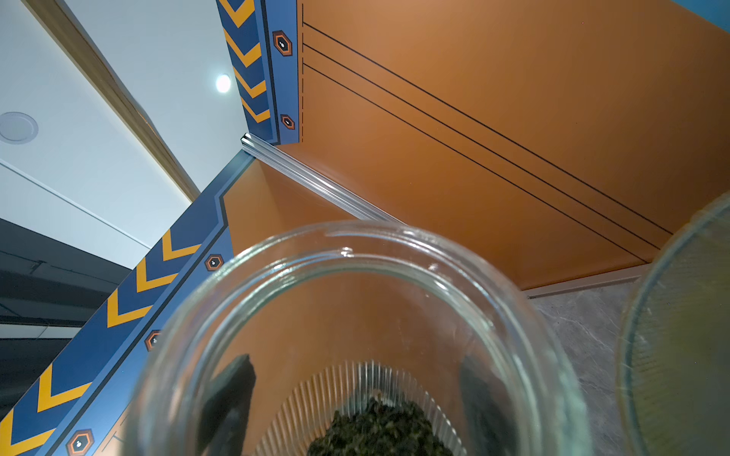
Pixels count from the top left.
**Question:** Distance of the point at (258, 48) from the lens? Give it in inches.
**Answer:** ~20.8 in

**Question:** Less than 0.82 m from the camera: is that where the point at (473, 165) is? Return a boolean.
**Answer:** True

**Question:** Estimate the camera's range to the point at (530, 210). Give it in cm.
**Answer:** ~52.2 cm

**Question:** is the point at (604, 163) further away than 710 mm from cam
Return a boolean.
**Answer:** False

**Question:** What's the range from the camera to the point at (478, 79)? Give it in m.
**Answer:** ~0.381 m

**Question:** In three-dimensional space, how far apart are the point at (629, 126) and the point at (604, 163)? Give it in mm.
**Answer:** ~62 mm

